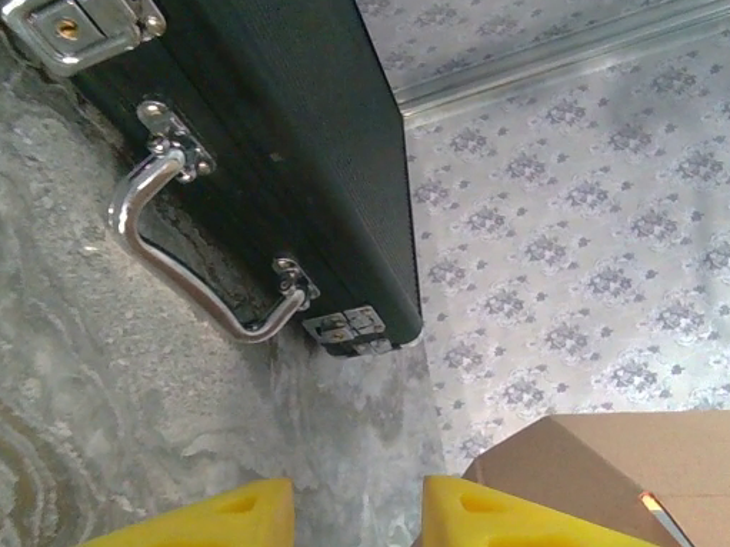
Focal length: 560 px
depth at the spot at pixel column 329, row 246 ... 0.254 m
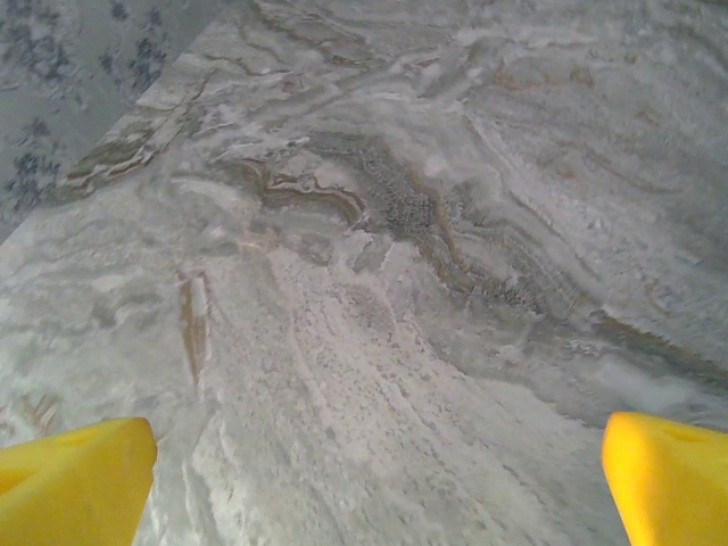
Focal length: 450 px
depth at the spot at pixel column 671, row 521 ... 0.073 m
